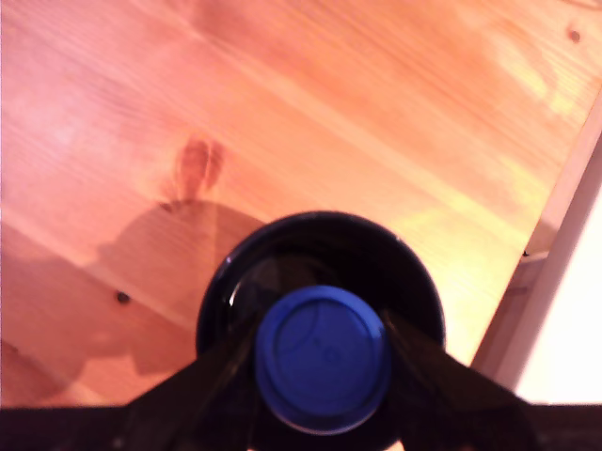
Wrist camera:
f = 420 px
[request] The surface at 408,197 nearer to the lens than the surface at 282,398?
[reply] no
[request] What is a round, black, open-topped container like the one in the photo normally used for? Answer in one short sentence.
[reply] It is normally used to hold food, drink or small items.
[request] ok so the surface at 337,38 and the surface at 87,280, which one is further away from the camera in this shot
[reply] the surface at 337,38
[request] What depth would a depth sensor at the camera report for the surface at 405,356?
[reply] 9.7 centimetres
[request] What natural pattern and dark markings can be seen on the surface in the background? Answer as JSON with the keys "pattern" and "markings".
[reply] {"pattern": "wood grain", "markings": "knots"}
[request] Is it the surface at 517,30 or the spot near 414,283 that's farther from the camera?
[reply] the surface at 517,30
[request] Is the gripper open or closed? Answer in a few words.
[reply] Closed on a round blue object
